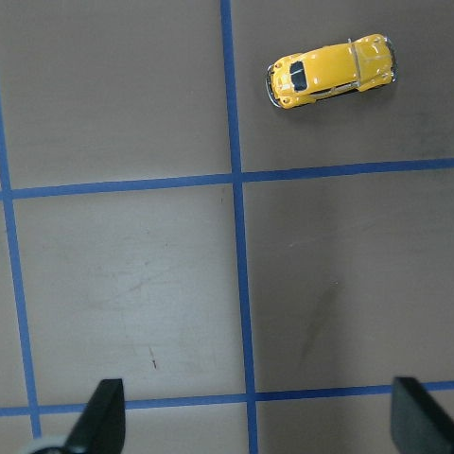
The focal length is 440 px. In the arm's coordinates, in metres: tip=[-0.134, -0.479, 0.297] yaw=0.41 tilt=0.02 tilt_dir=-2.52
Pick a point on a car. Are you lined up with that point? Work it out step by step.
Car: at (361, 65)
Where the gripper would land: (243, 251)
Offset right in the image ≈ 0.110 m
Offset up in the image ≈ 0.179 m
Image right, in the arm's axes = (cos(yaw), sin(yaw)) = (cos(0.41), sin(0.41)) = (0.917, 0.399)
Image up, in the arm's axes = (-sin(yaw), cos(yaw)) = (-0.399, 0.917)
Move = offset right · image right + offset up · image up = 0.110 · (0.917, 0.399) + 0.179 · (-0.399, 0.917) = (0.029, 0.208) m
Goal = tip + move = (-0.134, -0.479) + (0.029, 0.208) = (-0.105, -0.271) m
Distance to move = √(0.029² + 0.208²) = 0.210 m
Lined up (within 0.02 m)? 0.210 ≥ 0.02, so no
